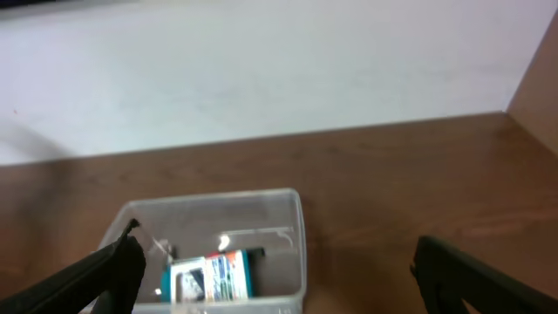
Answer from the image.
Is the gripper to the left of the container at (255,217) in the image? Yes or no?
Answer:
No.
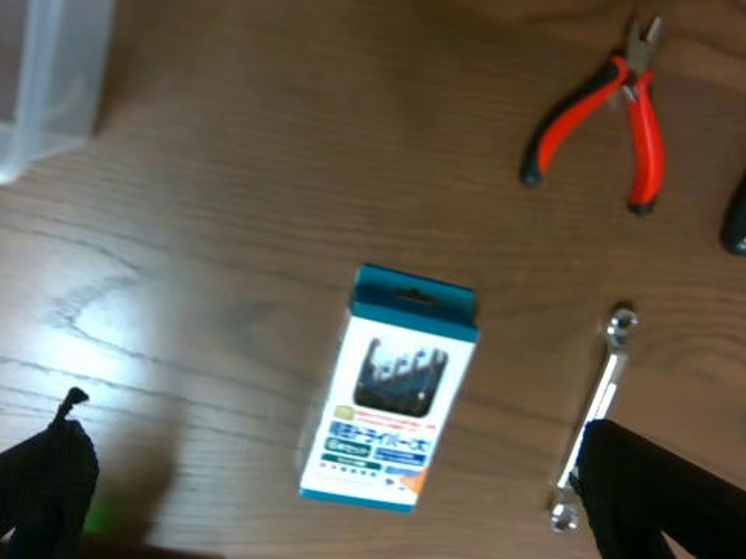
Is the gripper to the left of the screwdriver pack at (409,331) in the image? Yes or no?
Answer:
Yes.
